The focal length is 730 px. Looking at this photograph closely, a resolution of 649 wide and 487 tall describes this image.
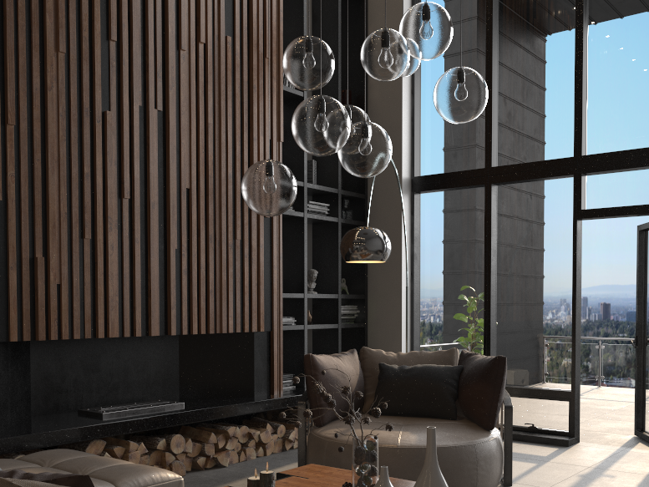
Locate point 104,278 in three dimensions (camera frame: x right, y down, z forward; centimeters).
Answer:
(-147, 24, 498)

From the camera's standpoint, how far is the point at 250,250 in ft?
19.9

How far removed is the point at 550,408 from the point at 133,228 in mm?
3939

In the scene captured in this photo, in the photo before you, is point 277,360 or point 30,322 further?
point 277,360

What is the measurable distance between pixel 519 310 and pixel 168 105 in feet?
11.7

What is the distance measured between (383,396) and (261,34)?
123 inches

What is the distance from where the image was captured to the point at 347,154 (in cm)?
316

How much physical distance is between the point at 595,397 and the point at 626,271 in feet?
48.4

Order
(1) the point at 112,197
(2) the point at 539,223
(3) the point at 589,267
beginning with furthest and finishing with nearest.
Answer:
(3) the point at 589,267 > (2) the point at 539,223 > (1) the point at 112,197

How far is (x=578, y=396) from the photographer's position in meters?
6.29

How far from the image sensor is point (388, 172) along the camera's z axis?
294 inches

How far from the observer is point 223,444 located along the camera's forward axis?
5.45 meters

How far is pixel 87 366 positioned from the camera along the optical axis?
5.32 m

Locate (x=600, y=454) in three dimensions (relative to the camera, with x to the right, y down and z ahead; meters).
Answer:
(2.26, 1.72, 5.74)

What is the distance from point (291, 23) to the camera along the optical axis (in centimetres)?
707

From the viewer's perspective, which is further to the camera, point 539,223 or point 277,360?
point 539,223

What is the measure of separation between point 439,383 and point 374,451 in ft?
6.86

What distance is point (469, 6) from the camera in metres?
7.33

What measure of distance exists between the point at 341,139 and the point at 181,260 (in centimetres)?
281

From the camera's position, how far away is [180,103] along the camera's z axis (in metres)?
5.58

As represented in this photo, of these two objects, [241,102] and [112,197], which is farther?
[241,102]

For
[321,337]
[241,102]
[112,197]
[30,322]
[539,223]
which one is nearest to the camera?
[30,322]

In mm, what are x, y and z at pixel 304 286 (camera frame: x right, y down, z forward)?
(-185, 404, 6766)
